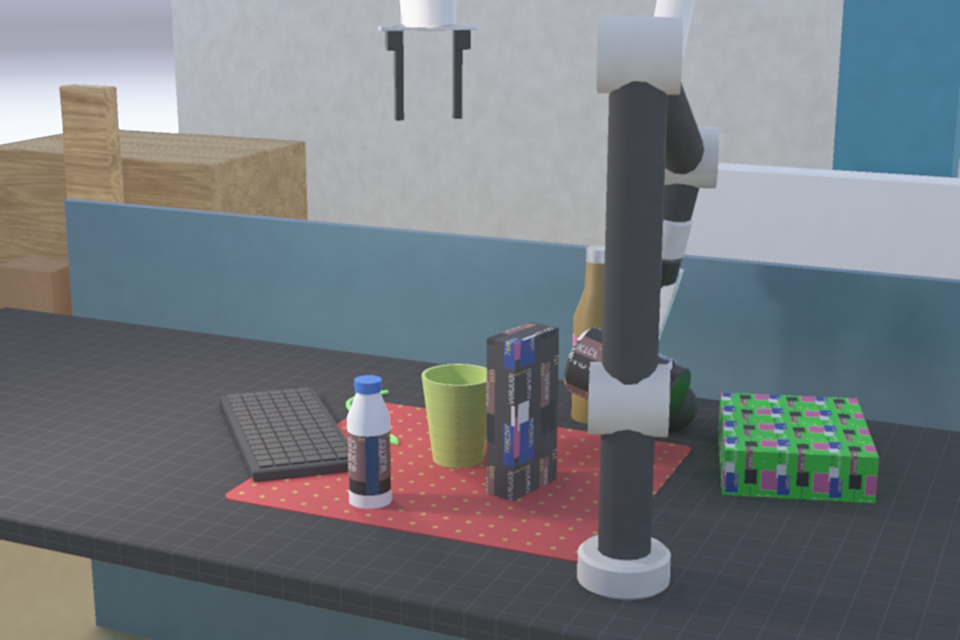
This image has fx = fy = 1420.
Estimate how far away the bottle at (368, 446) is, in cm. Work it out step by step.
Real size ~ 15.1 cm
Opposite edges: (367, 376), (370, 508)
Size in the image = sqrt((370 - 367)**2 + (508 - 376)**2) = 132 px
Depth = focal length * real size / size in the image = 1420 * 15.1 / 132 = 162.4 cm
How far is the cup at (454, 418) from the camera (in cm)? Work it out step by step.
Real size ~ 13.1 cm
Opposite edges: (454, 364), (454, 467)
Size in the image = 467 - 364 = 103 px
Depth = focal length * real size / size in the image = 1420 * 13.1 / 103 = 180.6 cm
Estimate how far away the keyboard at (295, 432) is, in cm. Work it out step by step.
Real size ~ 12.9 cm
Opposite edges: (235, 439), (338, 428)
Size in the image = sqrt((338 - 235)**2 + (439 - 428)**2) = 104 px
Depth = focal length * real size / size in the image = 1420 * 12.9 / 104 = 176.1 cm
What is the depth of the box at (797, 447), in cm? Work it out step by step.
Real size ~ 17.5 cm
Opposite edges: (719, 444), (875, 451)
Size in the image = sqrt((875 - 719)**2 + (451 - 444)**2) = 156 px
Depth = focal length * real size / size in the image = 1420 * 17.5 / 156 = 159.3 cm
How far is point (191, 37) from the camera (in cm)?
679.4
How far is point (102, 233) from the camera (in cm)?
257.3
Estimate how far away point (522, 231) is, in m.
5.838
